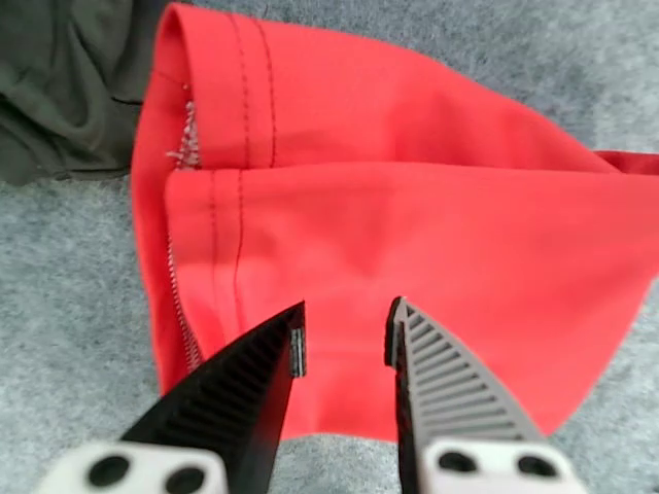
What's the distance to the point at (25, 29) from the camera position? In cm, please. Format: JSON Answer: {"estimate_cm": 14.8}
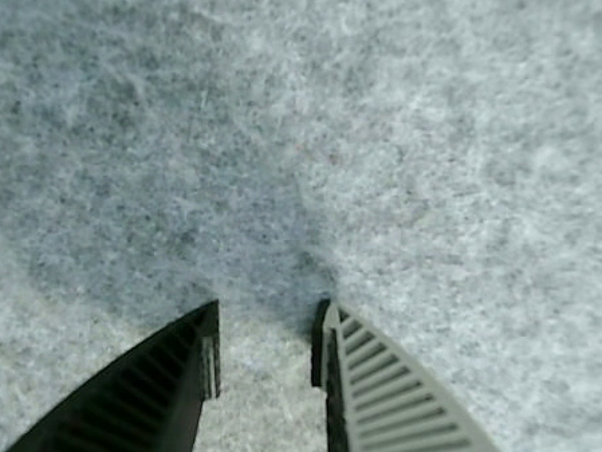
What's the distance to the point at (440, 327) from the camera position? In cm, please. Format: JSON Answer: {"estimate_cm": 12.5}
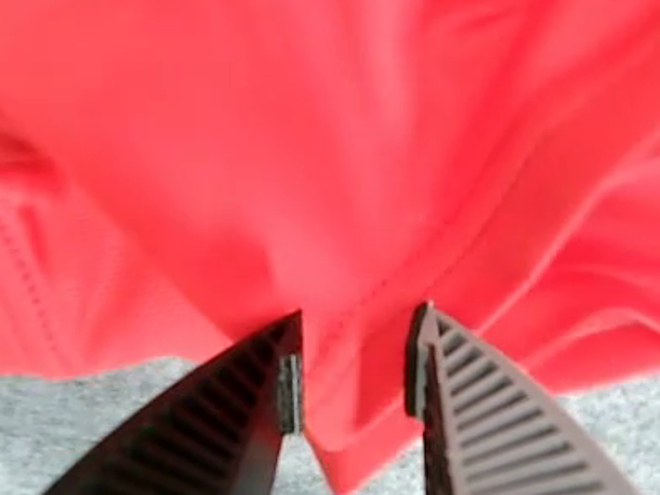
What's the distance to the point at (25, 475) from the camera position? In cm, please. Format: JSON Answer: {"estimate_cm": 22.8}
